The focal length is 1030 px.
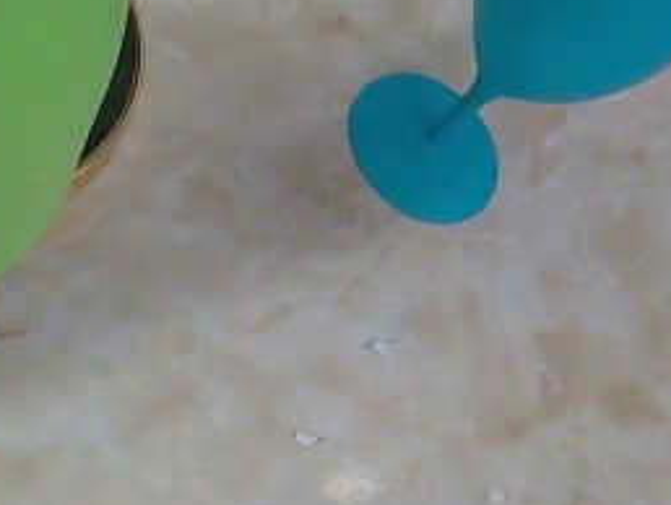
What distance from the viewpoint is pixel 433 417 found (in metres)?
0.400

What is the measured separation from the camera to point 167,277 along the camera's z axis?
1.236ft

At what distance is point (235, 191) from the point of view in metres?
0.404

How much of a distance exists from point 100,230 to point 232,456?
0.094 m

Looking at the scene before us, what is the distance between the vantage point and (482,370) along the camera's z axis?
0.419 metres

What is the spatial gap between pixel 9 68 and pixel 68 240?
0.230 m

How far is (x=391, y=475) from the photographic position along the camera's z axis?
38.2 cm

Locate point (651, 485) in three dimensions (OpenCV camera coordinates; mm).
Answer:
(134, 99, 432)

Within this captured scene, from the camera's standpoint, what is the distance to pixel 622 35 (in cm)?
31.9

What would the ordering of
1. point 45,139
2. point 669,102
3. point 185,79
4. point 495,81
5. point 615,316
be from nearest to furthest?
point 45,139
point 495,81
point 185,79
point 615,316
point 669,102

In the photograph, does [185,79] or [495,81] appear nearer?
[495,81]

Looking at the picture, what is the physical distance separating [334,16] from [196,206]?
124 millimetres

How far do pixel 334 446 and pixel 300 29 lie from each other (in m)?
0.185

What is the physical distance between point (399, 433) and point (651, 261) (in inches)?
6.76

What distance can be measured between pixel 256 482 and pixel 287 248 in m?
0.093

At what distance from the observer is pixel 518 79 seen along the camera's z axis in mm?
370

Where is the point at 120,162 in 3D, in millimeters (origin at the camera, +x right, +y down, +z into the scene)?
(-80, -34, 387)

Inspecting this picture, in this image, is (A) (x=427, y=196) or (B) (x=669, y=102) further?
(B) (x=669, y=102)

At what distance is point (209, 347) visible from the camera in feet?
1.223

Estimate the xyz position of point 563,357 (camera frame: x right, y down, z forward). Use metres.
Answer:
(0.098, 0.045, 0.439)

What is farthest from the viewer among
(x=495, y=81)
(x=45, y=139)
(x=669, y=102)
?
(x=669, y=102)

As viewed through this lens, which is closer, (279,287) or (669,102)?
(279,287)

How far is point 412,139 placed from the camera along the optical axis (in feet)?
1.475
